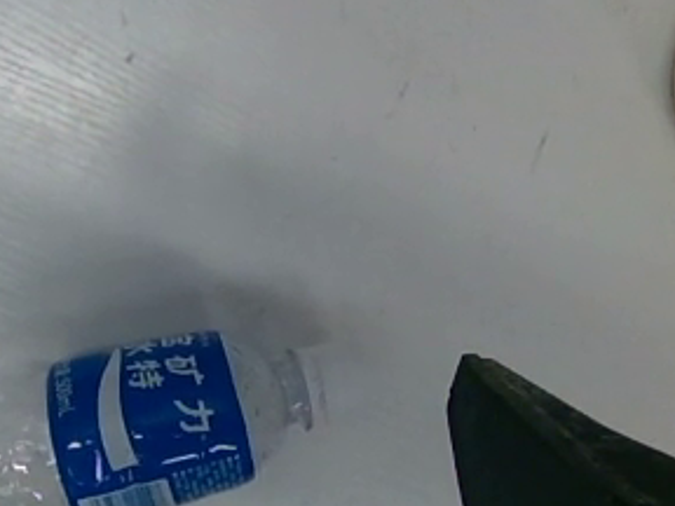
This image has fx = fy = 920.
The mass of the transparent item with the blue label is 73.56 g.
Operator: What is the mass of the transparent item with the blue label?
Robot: Its mass is 73.56 g.
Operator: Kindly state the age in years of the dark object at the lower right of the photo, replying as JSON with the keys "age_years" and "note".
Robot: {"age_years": null, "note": "The age of the dark object cannot be determined from the photo."}
Operator: In this picture, how far from the camera is the blue-labelled bottle located at (146,429)? A rough figure will do.
Robot: About 32 cm.
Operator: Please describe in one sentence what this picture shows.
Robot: The picture shows a clear plastic bottle with a blue label lying on its side on a pale, lightly marked surface, with a dark object at the lower right.
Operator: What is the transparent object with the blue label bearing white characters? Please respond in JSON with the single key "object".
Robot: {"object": "plastic bottle"}
Operator: Is the camera closer to point (216,345) than to point (617,59)?
Robot: Yes.
